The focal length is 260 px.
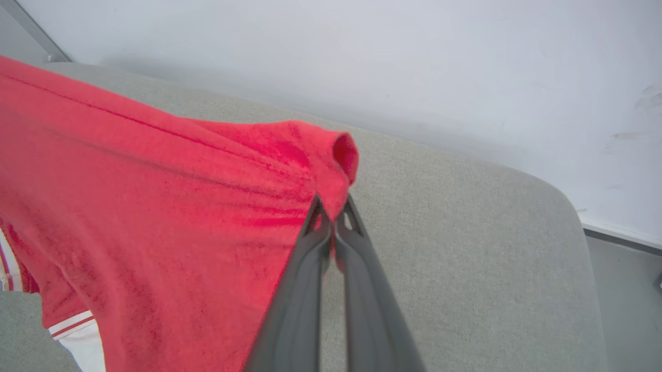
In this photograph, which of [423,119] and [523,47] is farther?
[423,119]

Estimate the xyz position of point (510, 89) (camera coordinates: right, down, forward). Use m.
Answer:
(0.320, -0.166, 0.442)

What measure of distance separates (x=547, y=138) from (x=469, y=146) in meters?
0.14

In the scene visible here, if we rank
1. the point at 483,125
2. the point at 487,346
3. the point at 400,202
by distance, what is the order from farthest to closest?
the point at 483,125
the point at 400,202
the point at 487,346

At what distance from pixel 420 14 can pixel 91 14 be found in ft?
2.39

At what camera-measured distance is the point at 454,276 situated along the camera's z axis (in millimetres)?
307

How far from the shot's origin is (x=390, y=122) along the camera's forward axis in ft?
1.92

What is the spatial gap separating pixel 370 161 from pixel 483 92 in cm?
26.7

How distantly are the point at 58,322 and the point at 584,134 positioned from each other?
2.811ft

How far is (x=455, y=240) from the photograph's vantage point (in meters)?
0.33

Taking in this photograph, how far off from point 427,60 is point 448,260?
13.34 inches

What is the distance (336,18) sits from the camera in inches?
16.75

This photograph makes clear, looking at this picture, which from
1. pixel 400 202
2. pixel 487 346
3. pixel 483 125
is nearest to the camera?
pixel 487 346

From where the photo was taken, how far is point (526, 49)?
38.4 centimetres

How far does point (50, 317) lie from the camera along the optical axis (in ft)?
0.87

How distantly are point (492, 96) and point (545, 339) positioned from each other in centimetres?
39.2

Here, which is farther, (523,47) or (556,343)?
(523,47)

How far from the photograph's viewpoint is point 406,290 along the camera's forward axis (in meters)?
0.29

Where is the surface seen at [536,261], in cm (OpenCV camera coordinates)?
(27.5, 10.4, 32.8)

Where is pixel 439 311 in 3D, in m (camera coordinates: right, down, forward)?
(0.125, 0.147, 0.286)

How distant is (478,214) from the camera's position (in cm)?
35.7

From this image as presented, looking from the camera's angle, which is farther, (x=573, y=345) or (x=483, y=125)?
(x=483, y=125)

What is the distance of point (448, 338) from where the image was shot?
0.896 feet
